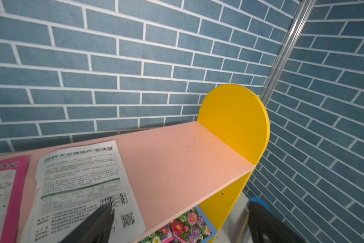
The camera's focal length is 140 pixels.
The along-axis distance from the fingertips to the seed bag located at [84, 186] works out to 7.9 centimetres.
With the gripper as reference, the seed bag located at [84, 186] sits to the left.
